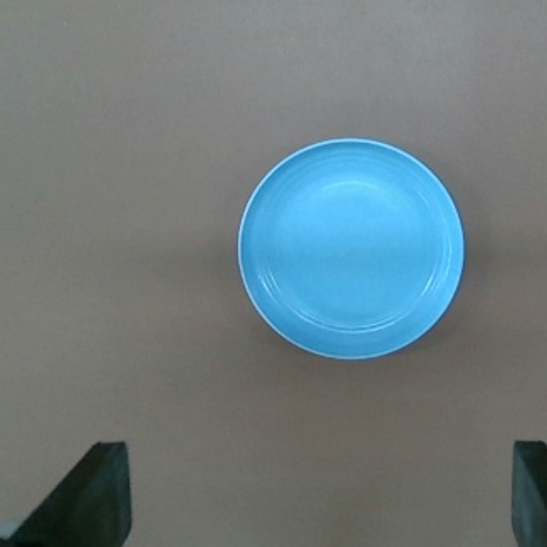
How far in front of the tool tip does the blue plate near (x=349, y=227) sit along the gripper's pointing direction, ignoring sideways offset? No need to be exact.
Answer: About 42 centimetres.
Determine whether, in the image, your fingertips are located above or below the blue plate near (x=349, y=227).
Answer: Below.
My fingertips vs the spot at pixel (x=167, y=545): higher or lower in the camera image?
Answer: Higher.
